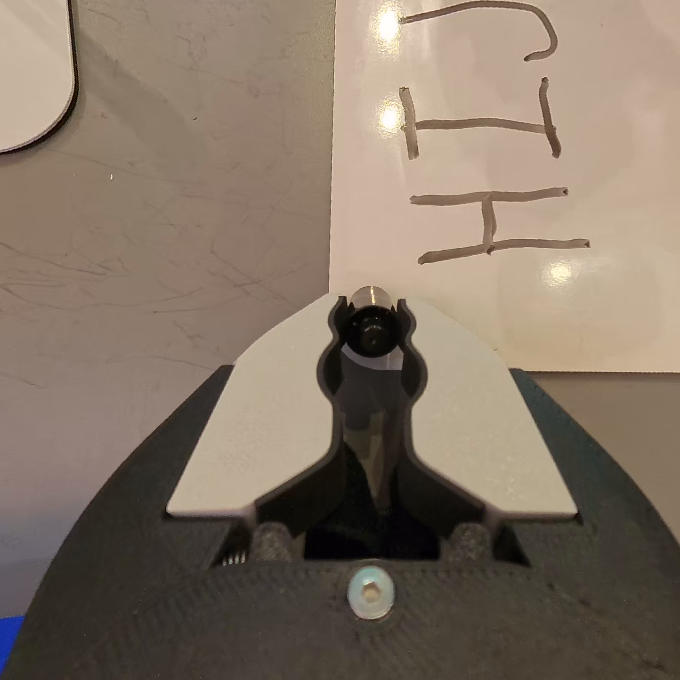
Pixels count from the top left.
The scene depth at the cap at <369, 330> is 0.116 metres.
Depth comparison of the spot at pixel <378, 340> and the spot at pixel <380, 109>: the farther is the spot at pixel <380, 109>.
The cap at <369, 330> lies at a distance from the spot at pixel <178, 266> of about 0.084 metres.
